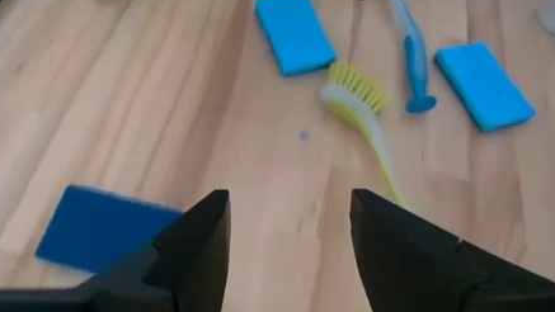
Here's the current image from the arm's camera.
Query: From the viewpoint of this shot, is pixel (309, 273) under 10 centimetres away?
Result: no
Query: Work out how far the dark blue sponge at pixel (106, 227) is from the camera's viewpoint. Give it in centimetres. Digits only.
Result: 32
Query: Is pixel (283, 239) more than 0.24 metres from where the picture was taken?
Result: yes
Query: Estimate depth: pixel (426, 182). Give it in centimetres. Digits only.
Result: 40
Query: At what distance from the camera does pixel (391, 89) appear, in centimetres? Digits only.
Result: 45
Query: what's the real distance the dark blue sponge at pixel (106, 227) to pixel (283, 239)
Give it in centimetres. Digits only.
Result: 15
